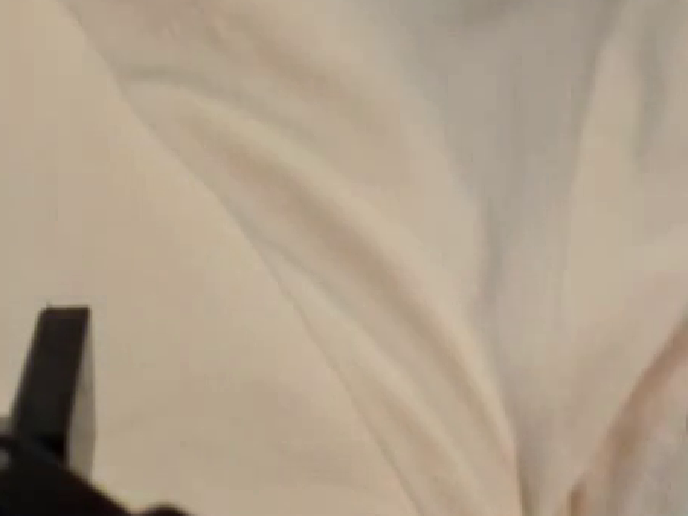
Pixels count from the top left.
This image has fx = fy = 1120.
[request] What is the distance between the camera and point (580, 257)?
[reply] Roughly 29.1 centimetres from the viewpoint.
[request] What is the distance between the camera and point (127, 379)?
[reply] Roughly 29.5 centimetres from the viewpoint.
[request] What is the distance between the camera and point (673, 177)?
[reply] Roughly 28.5 centimetres from the viewpoint.
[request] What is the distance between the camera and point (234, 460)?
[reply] Roughly 30.1 centimetres from the viewpoint.
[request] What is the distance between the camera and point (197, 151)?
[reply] Roughly 28.0 centimetres from the viewpoint.
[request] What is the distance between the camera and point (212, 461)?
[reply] Roughly 30.1 centimetres from the viewpoint.
